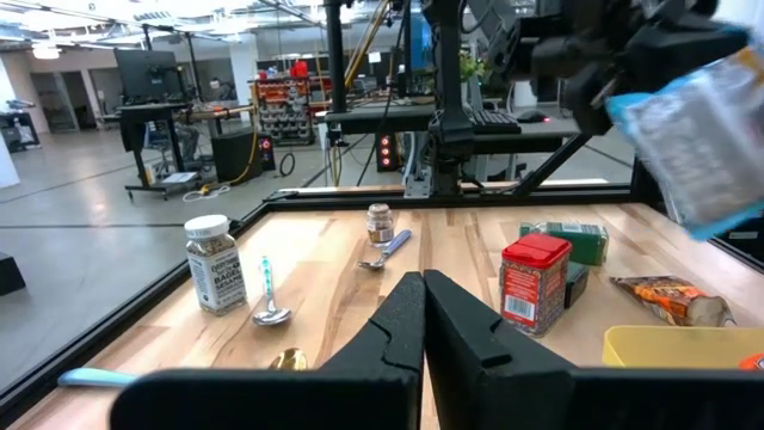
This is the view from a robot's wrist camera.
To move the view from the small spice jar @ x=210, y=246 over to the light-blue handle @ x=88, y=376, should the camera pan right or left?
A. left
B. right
A
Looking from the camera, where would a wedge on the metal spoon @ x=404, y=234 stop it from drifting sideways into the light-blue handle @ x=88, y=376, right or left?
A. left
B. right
A
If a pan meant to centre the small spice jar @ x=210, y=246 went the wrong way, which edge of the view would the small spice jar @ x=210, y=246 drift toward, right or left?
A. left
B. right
A
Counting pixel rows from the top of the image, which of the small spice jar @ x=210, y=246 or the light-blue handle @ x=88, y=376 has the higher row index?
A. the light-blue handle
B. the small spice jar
A
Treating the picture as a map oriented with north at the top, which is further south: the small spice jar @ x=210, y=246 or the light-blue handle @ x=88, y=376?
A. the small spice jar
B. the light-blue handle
B
